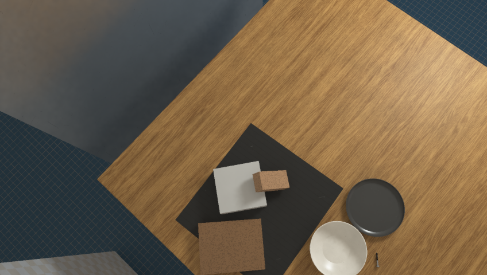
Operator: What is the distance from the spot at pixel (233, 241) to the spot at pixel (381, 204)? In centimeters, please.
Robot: 35
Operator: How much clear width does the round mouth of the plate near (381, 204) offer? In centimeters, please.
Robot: 13
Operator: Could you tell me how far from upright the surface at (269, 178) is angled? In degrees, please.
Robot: 53
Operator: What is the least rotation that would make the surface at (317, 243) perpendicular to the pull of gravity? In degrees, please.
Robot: 30
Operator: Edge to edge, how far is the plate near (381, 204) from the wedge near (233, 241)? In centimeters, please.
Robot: 20
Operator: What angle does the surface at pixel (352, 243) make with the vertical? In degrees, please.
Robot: 64
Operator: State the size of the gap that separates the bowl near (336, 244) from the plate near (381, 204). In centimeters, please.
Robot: 1
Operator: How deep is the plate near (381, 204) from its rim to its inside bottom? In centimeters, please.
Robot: 1
